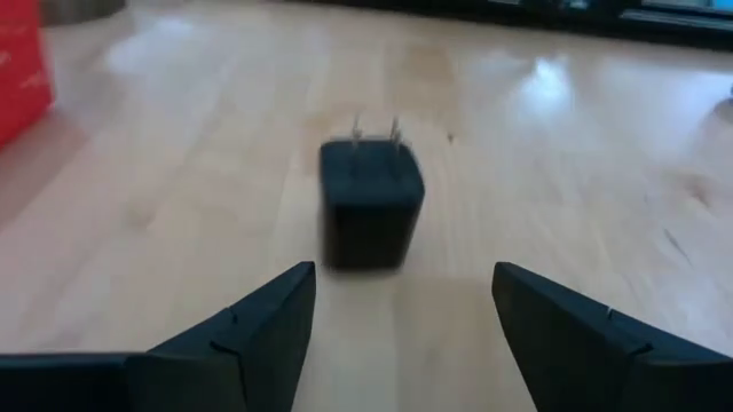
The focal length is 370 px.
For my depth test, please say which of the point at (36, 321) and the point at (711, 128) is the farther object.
The point at (711, 128).
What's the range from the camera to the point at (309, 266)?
10.4 cm.
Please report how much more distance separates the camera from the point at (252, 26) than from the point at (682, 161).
6.8 cm.
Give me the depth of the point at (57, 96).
19.0 cm.
